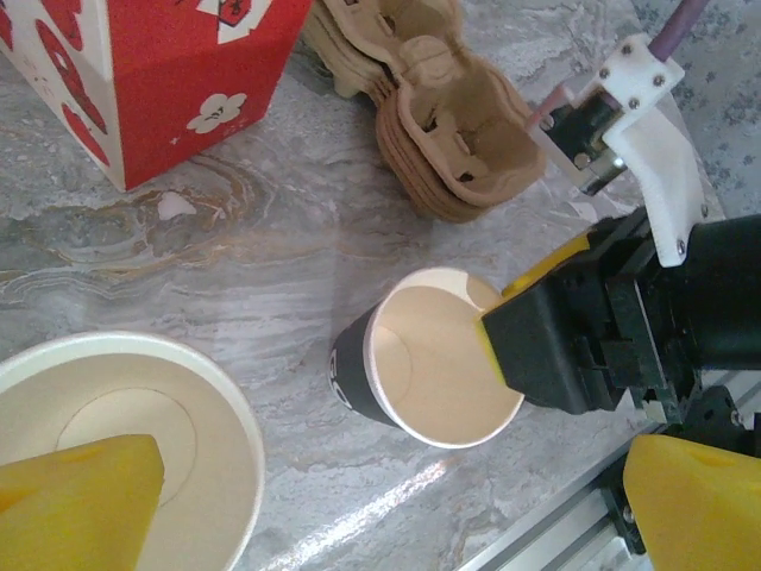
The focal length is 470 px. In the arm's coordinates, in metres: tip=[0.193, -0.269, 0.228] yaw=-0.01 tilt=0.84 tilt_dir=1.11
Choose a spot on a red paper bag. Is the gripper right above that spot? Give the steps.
Red paper bag: at (156, 83)
Going straight down, the gripper lands at: (238, 436)
Offset right in the picture ≈ -0.064 m
Offset up in the picture ≈ 0.149 m
Picture right, in the arm's axes = (cos(yaw), sin(yaw)) = (cos(-0.01), sin(-0.01)) = (1.000, -0.010)
Picture up, in the arm's axes = (-sin(yaw), cos(yaw)) = (0.010, 1.000)
Move = offset right × picture right + offset up × picture up = -0.064 × (1.000, -0.010) + 0.149 × (0.010, 1.000) = (-0.063, 0.150) m
New position = tip + move = (0.193, -0.269) + (-0.063, 0.150) = (0.130, -0.119) m
Distance to move = √((-0.063)² + 0.150²) = 0.163 m
Lined up (within 0.02 m)? 0.163 ≥ 0.02, so no
